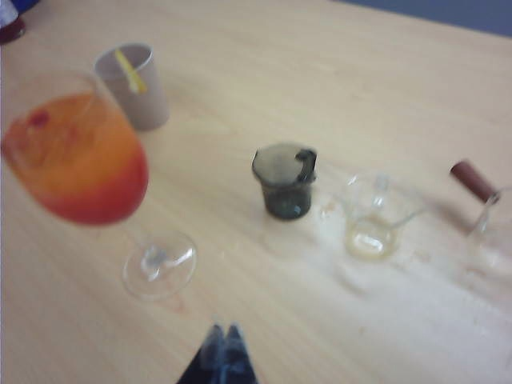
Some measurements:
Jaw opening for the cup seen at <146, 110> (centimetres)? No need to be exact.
6
